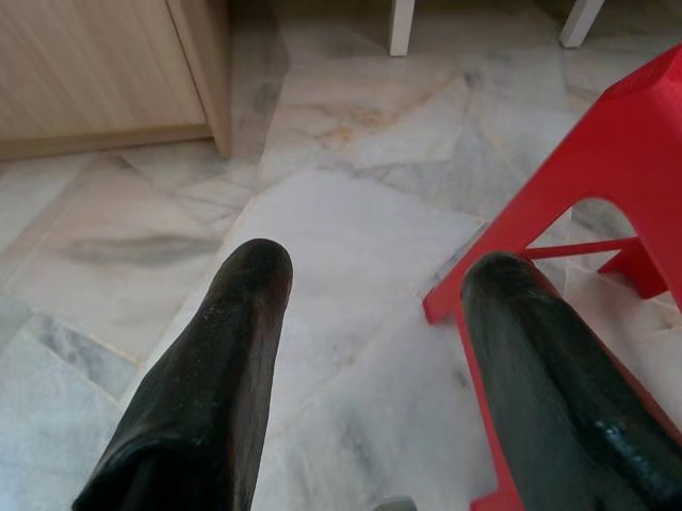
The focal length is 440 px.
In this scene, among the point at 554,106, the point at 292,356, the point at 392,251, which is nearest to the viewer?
the point at 292,356

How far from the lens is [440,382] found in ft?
2.008

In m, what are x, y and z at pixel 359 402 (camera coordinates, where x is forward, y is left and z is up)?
(0.595, -0.022, -0.207)

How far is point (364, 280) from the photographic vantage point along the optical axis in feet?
2.267

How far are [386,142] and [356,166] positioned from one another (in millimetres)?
87

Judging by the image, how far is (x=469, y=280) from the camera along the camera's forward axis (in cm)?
10.0

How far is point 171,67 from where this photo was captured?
627mm

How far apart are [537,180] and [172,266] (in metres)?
0.561

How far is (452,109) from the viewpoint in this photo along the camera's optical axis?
89.6cm

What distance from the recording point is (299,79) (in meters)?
0.921

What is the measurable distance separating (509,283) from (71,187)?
893mm

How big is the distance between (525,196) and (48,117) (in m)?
0.722

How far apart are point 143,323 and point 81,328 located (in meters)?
0.091

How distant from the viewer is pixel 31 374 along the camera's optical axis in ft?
1.992

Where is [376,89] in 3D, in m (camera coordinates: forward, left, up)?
(0.913, -0.069, 0.345)

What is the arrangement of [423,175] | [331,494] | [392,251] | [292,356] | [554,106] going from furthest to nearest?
[554,106] → [423,175] → [392,251] → [292,356] → [331,494]

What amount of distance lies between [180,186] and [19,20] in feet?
1.037

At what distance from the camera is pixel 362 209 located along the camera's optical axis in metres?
0.763

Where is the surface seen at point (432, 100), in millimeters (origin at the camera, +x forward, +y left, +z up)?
(906, -185, 320)

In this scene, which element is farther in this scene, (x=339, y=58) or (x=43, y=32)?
(x=339, y=58)

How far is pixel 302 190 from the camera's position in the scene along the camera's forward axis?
0.782 meters

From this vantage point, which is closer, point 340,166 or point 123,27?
point 123,27

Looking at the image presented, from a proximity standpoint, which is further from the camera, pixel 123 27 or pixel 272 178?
pixel 272 178
